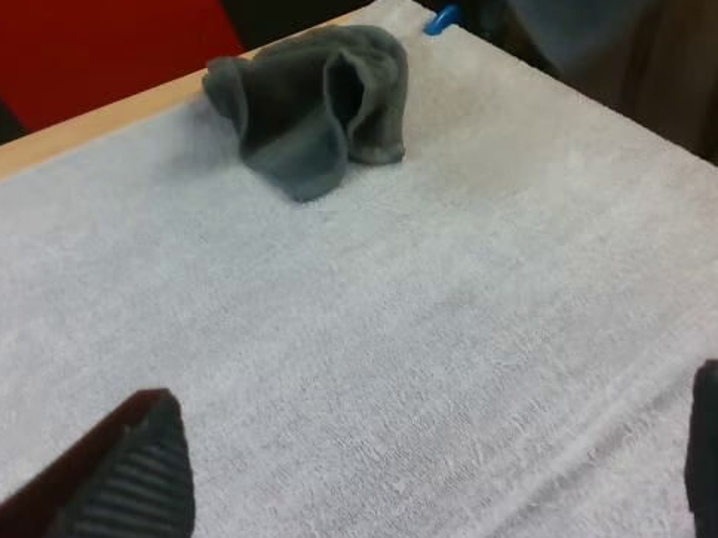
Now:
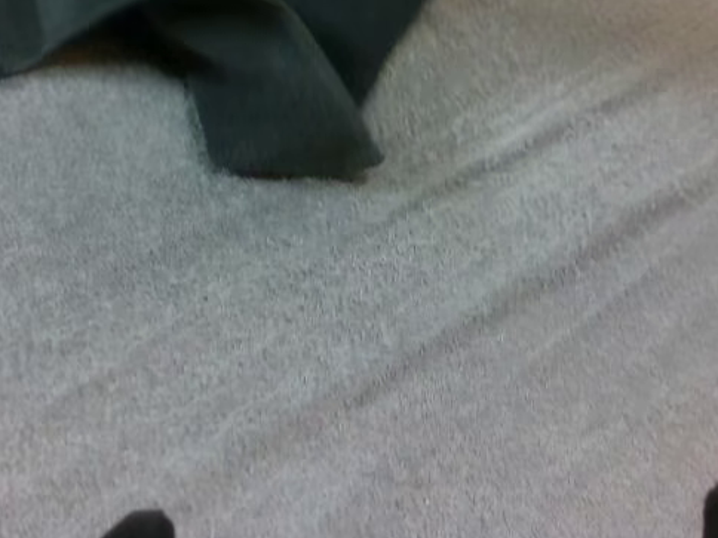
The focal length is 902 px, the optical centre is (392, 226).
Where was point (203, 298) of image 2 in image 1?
out of view
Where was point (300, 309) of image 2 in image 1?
out of view
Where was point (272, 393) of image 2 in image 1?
out of view
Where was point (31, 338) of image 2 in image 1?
out of view
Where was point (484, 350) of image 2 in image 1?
out of view
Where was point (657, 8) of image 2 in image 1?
[686, 293]
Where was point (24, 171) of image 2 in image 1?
out of view
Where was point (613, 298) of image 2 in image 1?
out of view
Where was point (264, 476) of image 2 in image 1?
out of view
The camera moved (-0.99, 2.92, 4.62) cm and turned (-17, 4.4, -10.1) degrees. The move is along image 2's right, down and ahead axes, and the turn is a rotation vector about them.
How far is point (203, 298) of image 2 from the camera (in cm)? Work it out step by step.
Match in image 1: out of view, so can't triangulate
Depth ≈ 39.7 cm
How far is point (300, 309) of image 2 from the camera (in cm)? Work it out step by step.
Match in image 1: out of view, so can't triangulate
Depth ≈ 40.6 cm
